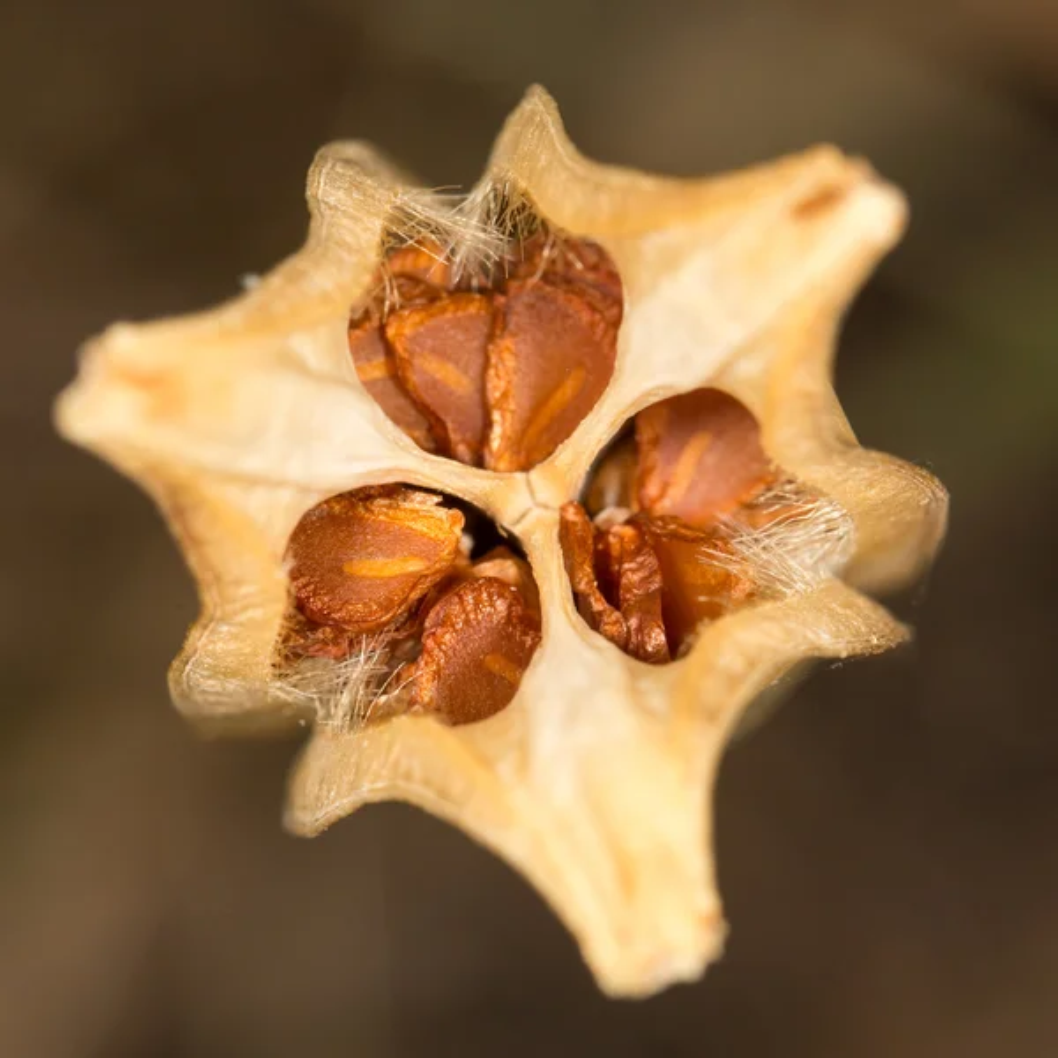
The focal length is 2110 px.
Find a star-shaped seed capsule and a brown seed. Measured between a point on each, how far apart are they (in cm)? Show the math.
Star-shaped seed capsule: at (529, 505), depth ~ 5.6 cm
Brown seed: at (543, 371), depth ~ 5.8 cm
Difference in the image plane ~ 0.4 cm
Depth difference = 5.8 - 5.6 = 0.2 cm
Straight-line distance = sqrt(difference in the image plane**2 + depth difference**2) = sqrt(0.4**2 + 0.2**2) = 0.4 cm
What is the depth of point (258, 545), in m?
0.053
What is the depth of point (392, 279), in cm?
5.8
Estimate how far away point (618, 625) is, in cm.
5.6
